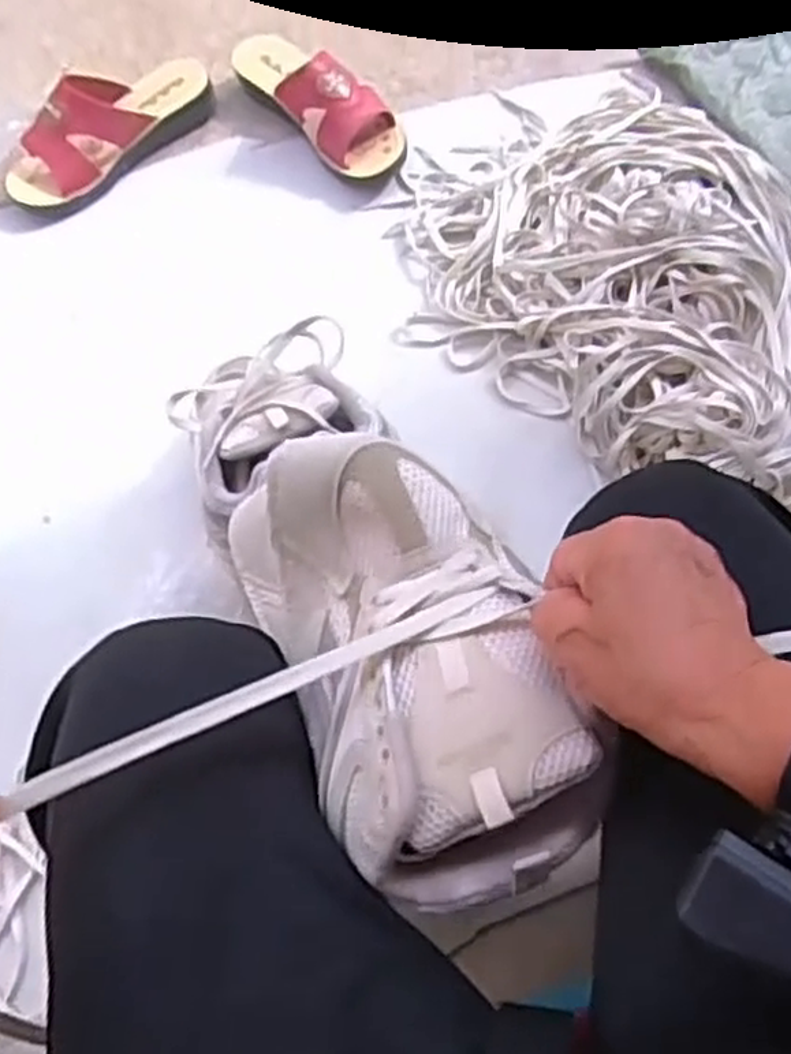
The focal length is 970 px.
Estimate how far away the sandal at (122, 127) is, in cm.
96.7
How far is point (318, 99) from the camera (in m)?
0.948
